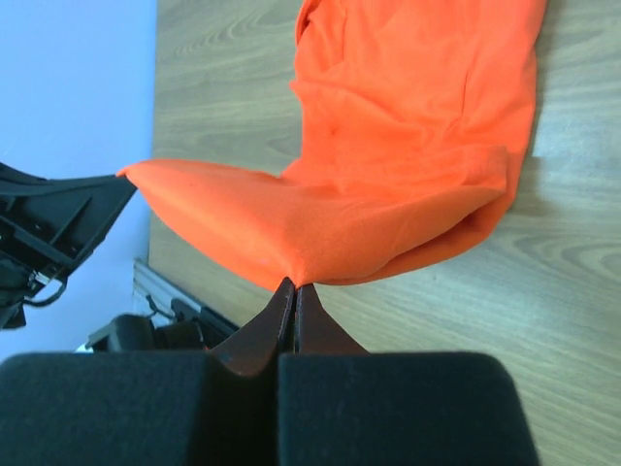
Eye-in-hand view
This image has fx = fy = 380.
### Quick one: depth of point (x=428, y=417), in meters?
0.030 meters

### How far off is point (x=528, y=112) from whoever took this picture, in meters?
0.251 meters

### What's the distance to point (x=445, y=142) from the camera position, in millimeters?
289 millimeters

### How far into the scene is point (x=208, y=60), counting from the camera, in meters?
0.547 meters

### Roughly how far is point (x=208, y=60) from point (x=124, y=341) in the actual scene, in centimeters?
40.4 centimeters

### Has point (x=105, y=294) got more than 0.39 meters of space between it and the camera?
yes

